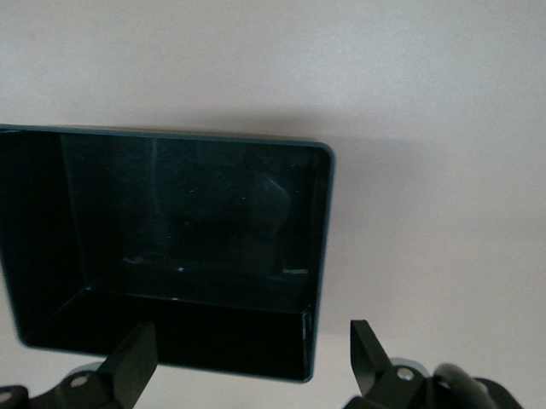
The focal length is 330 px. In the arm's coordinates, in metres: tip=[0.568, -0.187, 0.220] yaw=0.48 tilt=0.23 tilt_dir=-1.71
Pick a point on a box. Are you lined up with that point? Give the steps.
Box: pixel (188, 230)
Where the gripper would land: (290, 198)
Error right in the picture ~ -0.126 m
Error up in the picture ~ -0.044 m
Picture right, in the arm's axes = (cos(yaw), sin(yaw)) = (cos(0.48), sin(0.48)) = (0.887, 0.462)
Picture up, in the arm's axes = (-sin(yaw), cos(yaw)) = (-0.462, 0.887)
Move = error right * picture right + error up * picture up = -0.126 * (0.887, 0.462) + (-0.044) * (-0.462, 0.887) = (-0.091, -0.097) m
Target = tip + move = (0.568, -0.187) + (-0.091, -0.097) = (0.477, -0.284) m
Distance to move = sqrt((-0.091)**2 + (-0.097)**2) = 0.133 m
Lined up (within 0.02 m)? 0.133 >= 0.02, so no
